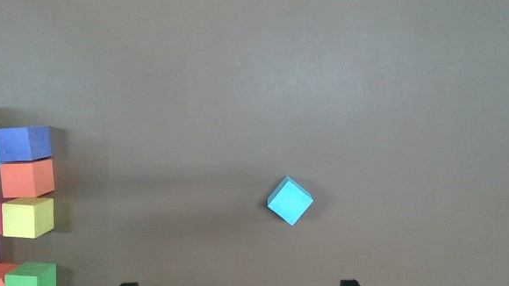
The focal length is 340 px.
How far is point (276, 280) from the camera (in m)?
0.692
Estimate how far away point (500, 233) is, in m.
0.676
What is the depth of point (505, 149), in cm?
65.3
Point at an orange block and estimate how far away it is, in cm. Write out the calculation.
Position in the image: (22, 178)
Opposite edges: (25, 163), (29, 197)
Span in pixels = √((29 − 25)² + (197 − 163)²) = 34 px
Physical span ≈ 6.3 cm
Depth = focal length × physical span ÷ span in pixels = 340 × 6.3 ÷ 34 = 63.0 cm
